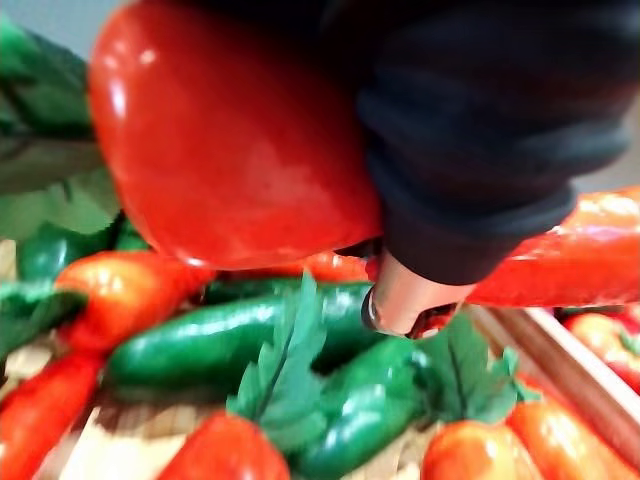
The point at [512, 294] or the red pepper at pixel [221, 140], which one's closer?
red pepper at pixel [221, 140]
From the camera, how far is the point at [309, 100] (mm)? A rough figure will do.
63
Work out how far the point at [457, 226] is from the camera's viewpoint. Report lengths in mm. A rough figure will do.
66
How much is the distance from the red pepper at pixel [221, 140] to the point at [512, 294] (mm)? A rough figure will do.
117
